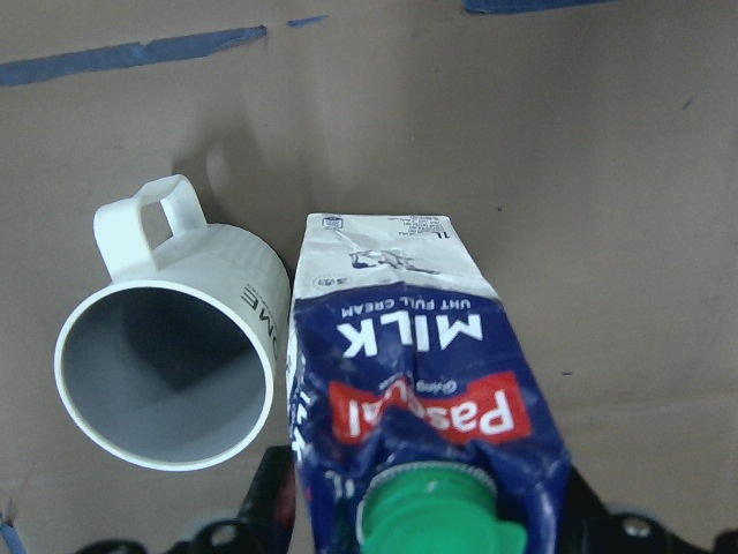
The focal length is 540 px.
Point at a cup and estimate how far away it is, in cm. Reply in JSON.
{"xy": [173, 368], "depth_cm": 25.9}
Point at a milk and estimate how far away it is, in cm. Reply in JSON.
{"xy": [427, 381], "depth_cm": 13.8}
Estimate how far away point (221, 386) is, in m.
0.257
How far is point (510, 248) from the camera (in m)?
0.286
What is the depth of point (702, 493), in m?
0.357
